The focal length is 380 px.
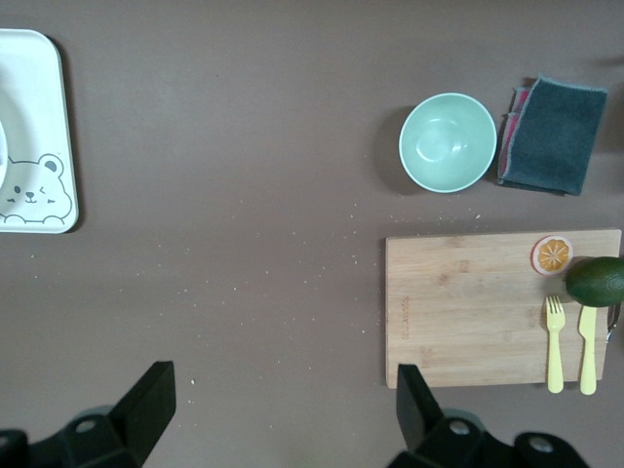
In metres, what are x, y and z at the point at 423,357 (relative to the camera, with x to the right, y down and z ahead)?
(0.165, 0.184, 0.568)

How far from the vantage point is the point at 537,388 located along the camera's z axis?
1.937 feet

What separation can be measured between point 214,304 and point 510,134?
1.581 feet

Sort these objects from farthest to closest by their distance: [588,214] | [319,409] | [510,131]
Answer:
1. [319,409]
2. [588,214]
3. [510,131]

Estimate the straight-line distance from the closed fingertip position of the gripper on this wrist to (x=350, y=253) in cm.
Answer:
39.2

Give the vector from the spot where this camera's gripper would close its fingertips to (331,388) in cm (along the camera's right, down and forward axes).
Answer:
(3.7, 18.3, 43.5)

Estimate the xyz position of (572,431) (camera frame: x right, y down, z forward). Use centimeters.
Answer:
(41.9, 31.8, 60.7)

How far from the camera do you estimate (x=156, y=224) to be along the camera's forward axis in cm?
54.5

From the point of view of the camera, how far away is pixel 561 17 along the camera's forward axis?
18.85 inches

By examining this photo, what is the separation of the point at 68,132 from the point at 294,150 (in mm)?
311

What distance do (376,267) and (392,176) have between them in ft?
0.435

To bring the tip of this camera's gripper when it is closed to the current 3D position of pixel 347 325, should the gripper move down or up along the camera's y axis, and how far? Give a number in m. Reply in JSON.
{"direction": "down", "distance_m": 0.076}

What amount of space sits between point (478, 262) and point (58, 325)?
64.1 cm

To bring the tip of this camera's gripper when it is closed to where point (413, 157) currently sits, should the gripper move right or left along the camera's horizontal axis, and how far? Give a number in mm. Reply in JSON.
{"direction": "right", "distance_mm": 143}

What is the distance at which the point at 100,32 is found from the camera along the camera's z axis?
490 millimetres

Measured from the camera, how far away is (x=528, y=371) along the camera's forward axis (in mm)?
571

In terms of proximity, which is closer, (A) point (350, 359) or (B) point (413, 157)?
(B) point (413, 157)

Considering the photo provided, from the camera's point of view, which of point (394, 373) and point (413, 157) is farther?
point (394, 373)

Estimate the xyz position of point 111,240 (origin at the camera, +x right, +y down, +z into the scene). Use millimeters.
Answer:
(-298, 7, 551)

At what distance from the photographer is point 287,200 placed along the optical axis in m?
0.534

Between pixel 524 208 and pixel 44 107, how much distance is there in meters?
0.677

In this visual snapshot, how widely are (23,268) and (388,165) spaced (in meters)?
0.560

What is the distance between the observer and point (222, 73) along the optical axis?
499 millimetres

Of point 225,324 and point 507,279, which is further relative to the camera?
point 225,324

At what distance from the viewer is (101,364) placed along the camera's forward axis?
1.951 ft

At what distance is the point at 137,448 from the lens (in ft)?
0.387

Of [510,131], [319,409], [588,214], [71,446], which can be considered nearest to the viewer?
[71,446]
